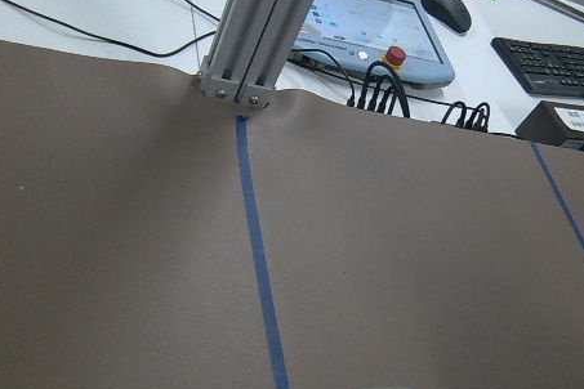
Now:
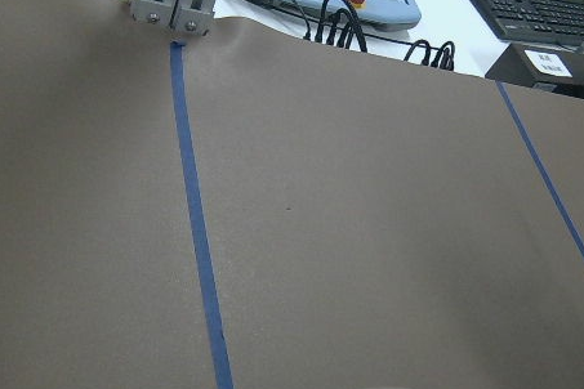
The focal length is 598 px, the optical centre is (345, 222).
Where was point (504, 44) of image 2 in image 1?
[533, 99]
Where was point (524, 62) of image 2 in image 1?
[554, 120]
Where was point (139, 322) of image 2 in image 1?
[217, 385]
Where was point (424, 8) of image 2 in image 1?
[457, 66]
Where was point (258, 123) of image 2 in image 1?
[314, 190]
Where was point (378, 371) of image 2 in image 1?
out of view
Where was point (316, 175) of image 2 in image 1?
[368, 240]
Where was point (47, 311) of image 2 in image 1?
[137, 375]
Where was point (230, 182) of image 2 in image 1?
[291, 249]
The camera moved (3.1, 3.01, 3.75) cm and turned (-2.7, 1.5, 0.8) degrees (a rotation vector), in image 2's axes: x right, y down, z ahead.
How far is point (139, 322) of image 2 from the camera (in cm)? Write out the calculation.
In image 1: (217, 385)
Lens distortion: small
With the camera's turn undone = (217, 385) rotated by (2.7, -1.5, -0.8) degrees = (204, 358)
Parallax in x = 204 - 139 = 65 px
Pixels from centre = 204 - 345 = -141 px
Depth = (focal length · move right - pixels from centre · move ahead) / parallax = (598 · 3.1 - (-141) · 3.75) / 65 = (1853.8 - (-528.75)) / 65 = 2382.55 / 65 = 36.7 cm
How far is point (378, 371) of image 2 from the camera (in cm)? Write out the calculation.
In image 1: out of view, so can't triangulate
Depth ≈ 42.1 cm
